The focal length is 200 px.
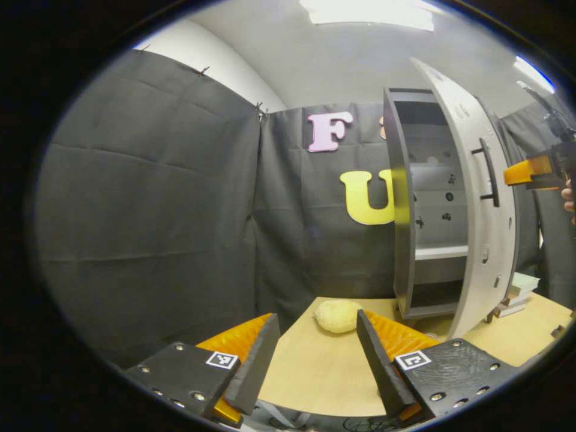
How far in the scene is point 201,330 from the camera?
63.1cm

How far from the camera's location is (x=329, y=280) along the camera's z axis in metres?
0.89

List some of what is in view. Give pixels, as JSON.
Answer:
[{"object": "grey cabinet", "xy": [403, 239]}, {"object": "wooden table", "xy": [307, 372]}]

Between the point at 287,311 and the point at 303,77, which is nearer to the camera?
the point at 287,311

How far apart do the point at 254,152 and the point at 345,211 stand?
67.8cm

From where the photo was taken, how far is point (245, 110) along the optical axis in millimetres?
1012

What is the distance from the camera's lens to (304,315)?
2.326 feet

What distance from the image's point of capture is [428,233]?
2.008ft

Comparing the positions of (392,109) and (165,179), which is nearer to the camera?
(392,109)

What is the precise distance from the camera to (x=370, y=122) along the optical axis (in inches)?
36.39

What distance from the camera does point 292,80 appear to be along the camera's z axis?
182.1 cm

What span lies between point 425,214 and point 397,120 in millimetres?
437

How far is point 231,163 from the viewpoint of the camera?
93.3 cm

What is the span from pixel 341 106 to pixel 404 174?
87.7 cm

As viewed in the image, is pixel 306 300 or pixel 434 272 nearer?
pixel 434 272

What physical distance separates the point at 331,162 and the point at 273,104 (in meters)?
1.77

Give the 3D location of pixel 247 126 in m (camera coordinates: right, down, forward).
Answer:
(-0.268, -0.617, 1.042)

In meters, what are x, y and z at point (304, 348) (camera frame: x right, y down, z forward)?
(0.031, 0.476, 0.468)
